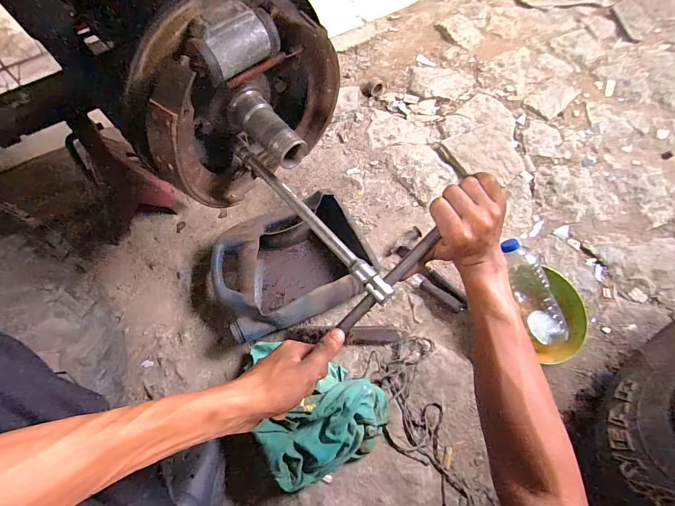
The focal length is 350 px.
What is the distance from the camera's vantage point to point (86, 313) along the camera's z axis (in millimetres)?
527

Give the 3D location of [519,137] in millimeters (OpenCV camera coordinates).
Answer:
(510, -324, 971)

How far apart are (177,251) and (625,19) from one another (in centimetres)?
161.4

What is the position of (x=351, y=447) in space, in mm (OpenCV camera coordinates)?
(23, 315, 560)

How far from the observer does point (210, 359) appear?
67.4cm

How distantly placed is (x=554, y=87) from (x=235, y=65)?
42.49 inches

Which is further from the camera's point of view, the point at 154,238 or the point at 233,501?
the point at 154,238

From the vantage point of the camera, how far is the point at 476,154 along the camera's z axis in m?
0.89

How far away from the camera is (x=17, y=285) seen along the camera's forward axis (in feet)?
1.62

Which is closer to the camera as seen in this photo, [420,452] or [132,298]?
[420,452]

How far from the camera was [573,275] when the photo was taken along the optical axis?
781 millimetres

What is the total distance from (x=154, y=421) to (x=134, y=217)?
608 millimetres

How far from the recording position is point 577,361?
68.8 centimetres

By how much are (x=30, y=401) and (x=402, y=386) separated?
54.7cm

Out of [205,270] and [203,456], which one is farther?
[205,270]

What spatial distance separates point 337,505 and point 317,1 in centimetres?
137.1

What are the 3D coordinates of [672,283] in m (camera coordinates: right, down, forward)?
(0.748, 0.068, 0.773)

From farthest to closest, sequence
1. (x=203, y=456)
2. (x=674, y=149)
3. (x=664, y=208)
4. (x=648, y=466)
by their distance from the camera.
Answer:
(x=674, y=149) > (x=664, y=208) > (x=203, y=456) > (x=648, y=466)

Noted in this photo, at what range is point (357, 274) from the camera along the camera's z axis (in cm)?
38.2

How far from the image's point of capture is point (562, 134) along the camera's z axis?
3.216 ft

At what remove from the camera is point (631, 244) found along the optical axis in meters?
0.82

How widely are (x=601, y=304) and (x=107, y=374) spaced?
3.159 ft

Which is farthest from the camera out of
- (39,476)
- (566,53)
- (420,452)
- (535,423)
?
(566,53)
